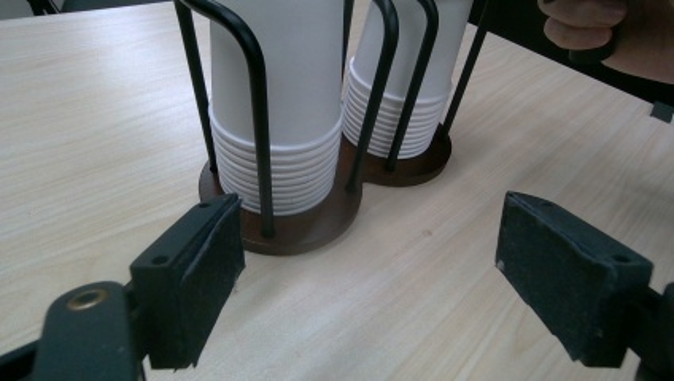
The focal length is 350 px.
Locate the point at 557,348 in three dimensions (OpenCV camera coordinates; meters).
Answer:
(0.119, 0.085, 0.185)

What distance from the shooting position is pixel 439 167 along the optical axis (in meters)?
0.261

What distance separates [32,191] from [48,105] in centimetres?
9.8

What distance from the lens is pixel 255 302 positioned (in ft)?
0.598

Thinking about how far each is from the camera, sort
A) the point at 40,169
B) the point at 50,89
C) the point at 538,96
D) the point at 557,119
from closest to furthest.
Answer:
the point at 40,169 < the point at 50,89 < the point at 557,119 < the point at 538,96

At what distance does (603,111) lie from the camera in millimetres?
377

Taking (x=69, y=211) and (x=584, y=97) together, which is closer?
(x=69, y=211)

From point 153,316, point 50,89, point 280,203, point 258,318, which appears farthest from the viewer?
point 50,89

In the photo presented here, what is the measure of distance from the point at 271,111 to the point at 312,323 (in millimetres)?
108

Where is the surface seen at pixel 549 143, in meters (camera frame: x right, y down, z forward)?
(0.199, -0.044, 0.321)

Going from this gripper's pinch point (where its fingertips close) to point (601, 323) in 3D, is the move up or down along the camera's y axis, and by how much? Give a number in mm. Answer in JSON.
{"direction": "down", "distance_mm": 18}

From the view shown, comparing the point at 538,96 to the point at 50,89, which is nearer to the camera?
the point at 50,89

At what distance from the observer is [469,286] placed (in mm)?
205

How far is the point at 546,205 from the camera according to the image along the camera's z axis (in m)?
0.087

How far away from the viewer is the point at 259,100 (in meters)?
0.136

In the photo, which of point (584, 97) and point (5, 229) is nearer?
point (5, 229)

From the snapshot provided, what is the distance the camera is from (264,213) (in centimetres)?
18.4

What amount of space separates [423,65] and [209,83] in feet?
0.706

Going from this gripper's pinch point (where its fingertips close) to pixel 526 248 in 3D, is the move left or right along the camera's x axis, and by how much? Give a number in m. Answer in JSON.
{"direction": "right", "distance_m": 0.038}

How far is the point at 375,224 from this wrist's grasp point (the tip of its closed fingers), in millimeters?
117

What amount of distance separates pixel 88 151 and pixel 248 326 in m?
0.176

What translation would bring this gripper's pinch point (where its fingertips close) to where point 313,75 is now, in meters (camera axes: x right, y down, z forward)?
(-0.020, -0.060, 0.043)

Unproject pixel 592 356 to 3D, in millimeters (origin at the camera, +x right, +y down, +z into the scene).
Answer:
(51, 33, 68)

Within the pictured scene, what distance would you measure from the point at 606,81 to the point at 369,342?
511 millimetres

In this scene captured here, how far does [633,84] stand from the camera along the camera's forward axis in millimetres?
452

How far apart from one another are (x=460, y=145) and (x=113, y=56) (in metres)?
0.340

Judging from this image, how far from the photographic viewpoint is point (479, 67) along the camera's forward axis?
0.417 m
